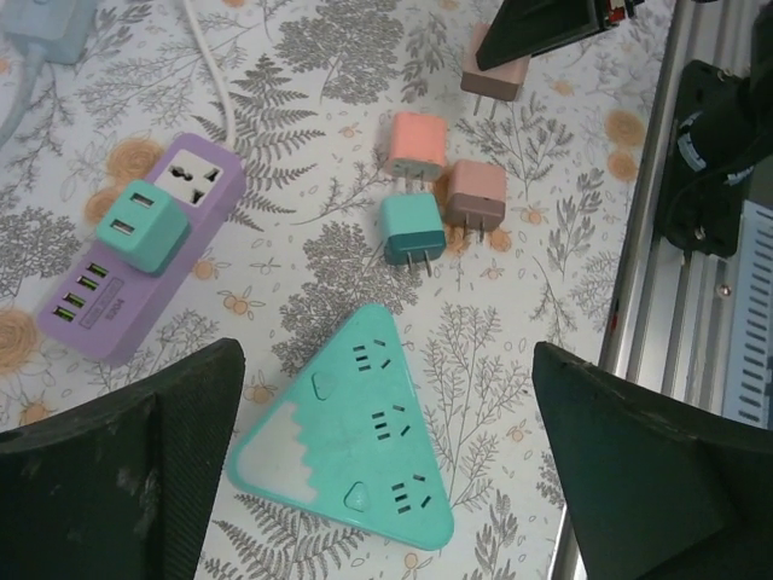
Which direction in the picture, left or right, would the teal plug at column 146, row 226 travel if it were pushed directly toward the gripper?
right
If a left-to-right scan line sweeps across the photo, does it pass the gripper after or before the socket strip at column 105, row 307?
after
If only the gripper can be moved, which way, right or left, should it go in the camera image to line up with the socket strip?
left
